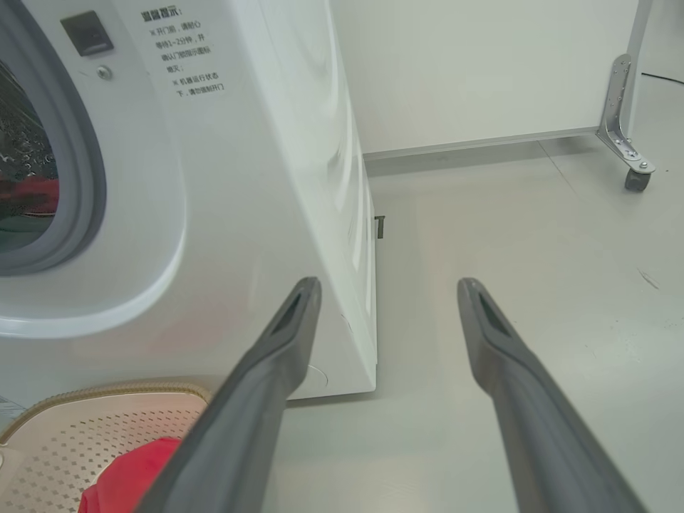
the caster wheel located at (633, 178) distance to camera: 65.3 cm.
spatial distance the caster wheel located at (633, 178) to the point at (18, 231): 95.2 cm.
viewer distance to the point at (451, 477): 39.1 cm.
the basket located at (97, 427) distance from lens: 45.0 cm.
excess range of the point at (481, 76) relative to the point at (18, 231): 35.4 cm.
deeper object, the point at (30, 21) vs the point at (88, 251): The point at (88, 251).
